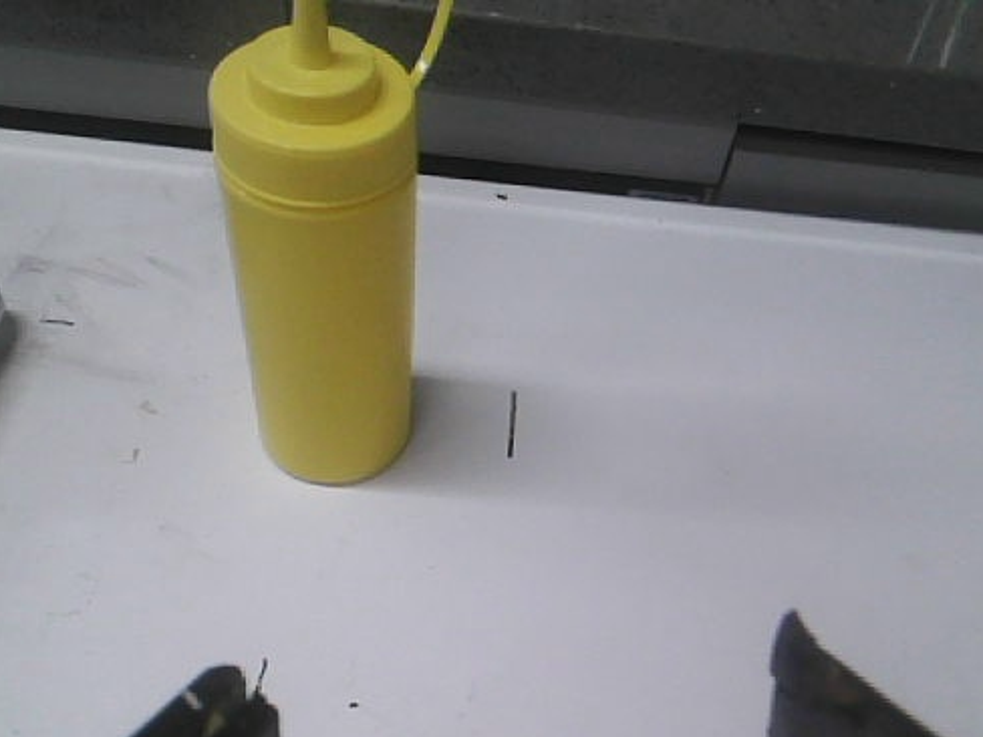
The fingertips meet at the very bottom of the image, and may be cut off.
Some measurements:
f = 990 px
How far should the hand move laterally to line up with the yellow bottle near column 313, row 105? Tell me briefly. 56 mm to the left.
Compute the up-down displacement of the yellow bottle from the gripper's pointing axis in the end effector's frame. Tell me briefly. Around 66 mm up, I think.
